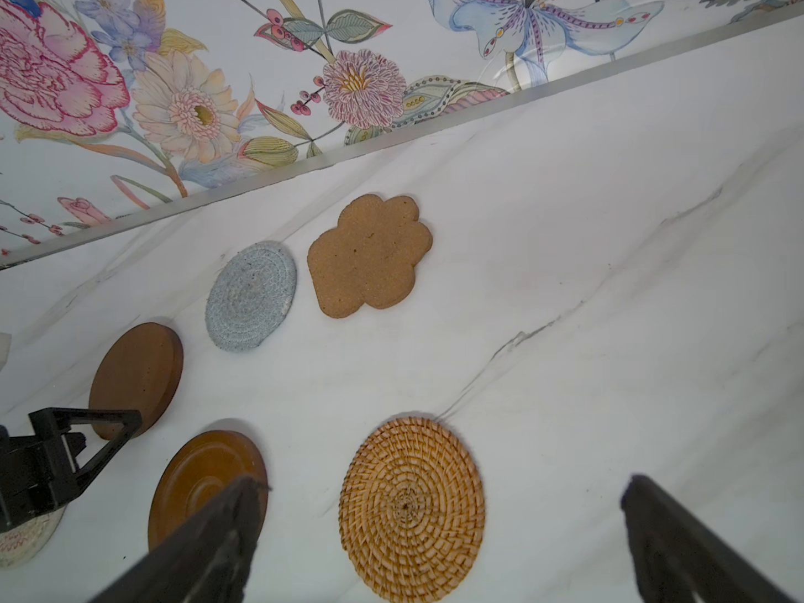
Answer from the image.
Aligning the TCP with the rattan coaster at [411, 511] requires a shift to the left.
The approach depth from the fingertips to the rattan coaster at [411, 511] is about 4.1 inches.
